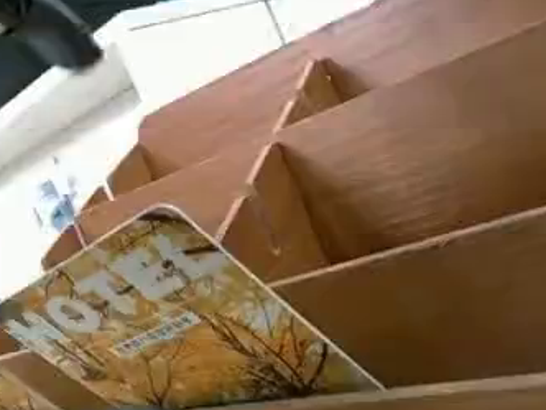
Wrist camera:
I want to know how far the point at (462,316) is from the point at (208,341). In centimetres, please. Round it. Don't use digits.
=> five centimetres
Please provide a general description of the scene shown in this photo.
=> The photo shows a tilted, close view of a brown wooden unit divided into open compartments. A flat item with a printed scenic picture rests in the lower left part of the unit. Bright, pale surfaces are visible behind it, and a dark object appears in the upper left corner.
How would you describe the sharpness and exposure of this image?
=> The image is somewhat blurry, and its pale background is very bright.
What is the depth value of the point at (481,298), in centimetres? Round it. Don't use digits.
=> fourteen centimetres
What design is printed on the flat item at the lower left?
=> It shows bare branches against golden foliage, with large pale lettering.
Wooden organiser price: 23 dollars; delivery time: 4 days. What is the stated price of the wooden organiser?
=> 23 dollars
